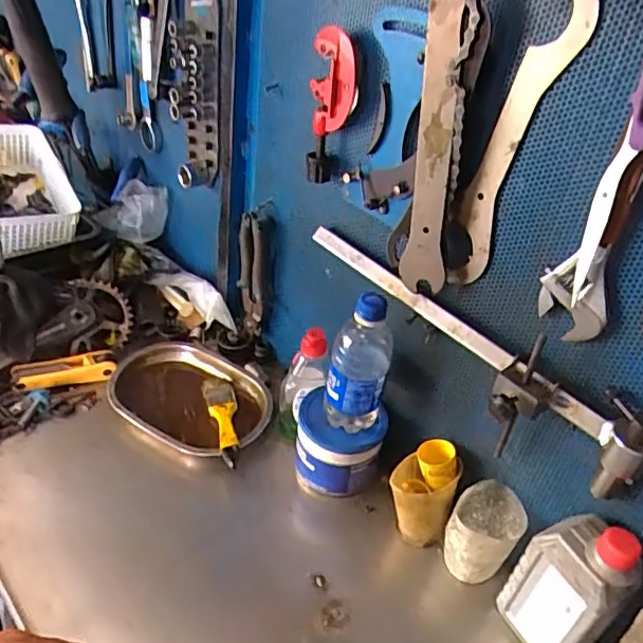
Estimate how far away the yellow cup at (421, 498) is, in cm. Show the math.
Opposite edges: (441, 438), (407, 542)
Real size across the line of sight: about 12.2 cm
Apparent size = sqrt((441 - 407)^2 + (542 - 438)^2) = 109 px
Focal length: about 600 px
Distance from the camera = focal length * real size / apparent size = 600 * 12.2 / 109 = 67.2 cm
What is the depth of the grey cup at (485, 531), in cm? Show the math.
Opposite edges: (511, 488), (451, 575)
Real size across the line of sight: about 11.1 cm
Apparent size = sqrt((511 - 451)^2 + (575 - 488)^2) = 106 px
Distance from the camera = focal length * real size / apparent size = 600 * 11.1 / 106 = 62.8 cm
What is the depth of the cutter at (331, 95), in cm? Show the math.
Opposite edges: (336, 25), (328, 180)
Real size across the line of sight: about 16.1 cm
Apparent size = sqrt((336 - 328)^2 + (180 - 25)^2) = 155 px
Distance from the camera = focal length * real size / apparent size = 600 * 16.1 / 155 = 62.3 cm
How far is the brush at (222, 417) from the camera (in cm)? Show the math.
Opposite edges: (207, 379), (235, 468)
Real size across the line of sight: about 11.9 cm
Apparent size = sqrt((235 - 207)^2 + (468 - 379)^2) = 93 px
Distance from the camera = focal length * real size / apparent size = 600 * 11.9 / 93 = 76.8 cm
